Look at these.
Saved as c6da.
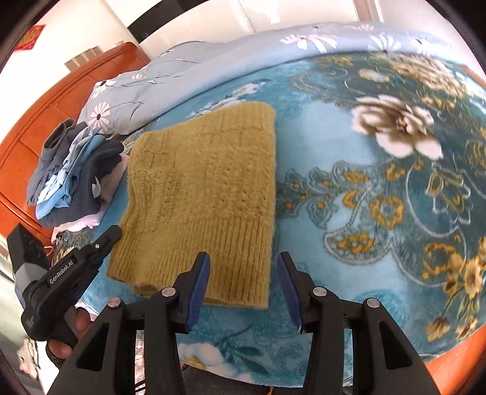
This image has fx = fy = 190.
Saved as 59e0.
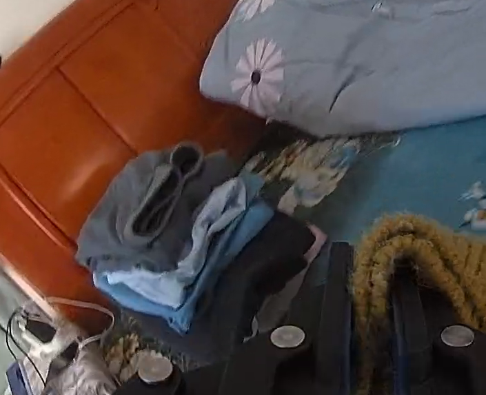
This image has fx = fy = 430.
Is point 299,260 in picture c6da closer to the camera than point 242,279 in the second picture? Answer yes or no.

yes

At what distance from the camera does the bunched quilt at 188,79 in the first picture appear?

57.5 cm

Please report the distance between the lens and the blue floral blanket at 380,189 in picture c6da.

15.2 cm

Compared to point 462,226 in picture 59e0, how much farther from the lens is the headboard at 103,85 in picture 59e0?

56.8 cm

